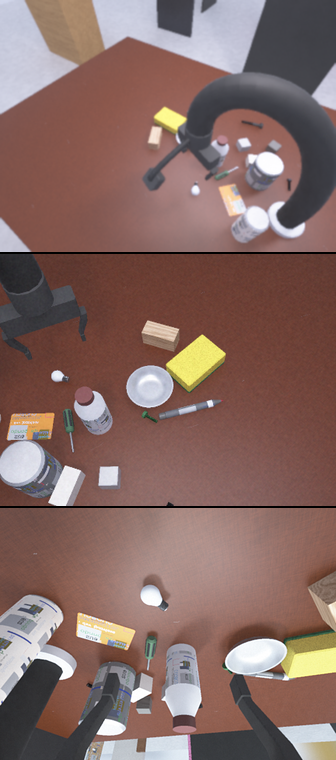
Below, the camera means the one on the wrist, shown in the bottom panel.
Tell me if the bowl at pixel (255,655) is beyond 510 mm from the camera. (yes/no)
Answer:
No
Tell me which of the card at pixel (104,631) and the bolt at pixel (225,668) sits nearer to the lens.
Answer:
card
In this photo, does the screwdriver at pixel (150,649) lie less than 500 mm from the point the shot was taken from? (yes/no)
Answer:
Yes
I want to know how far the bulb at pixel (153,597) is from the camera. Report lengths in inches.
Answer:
8
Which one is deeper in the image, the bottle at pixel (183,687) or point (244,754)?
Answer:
point (244,754)
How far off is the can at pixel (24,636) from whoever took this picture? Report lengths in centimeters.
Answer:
18
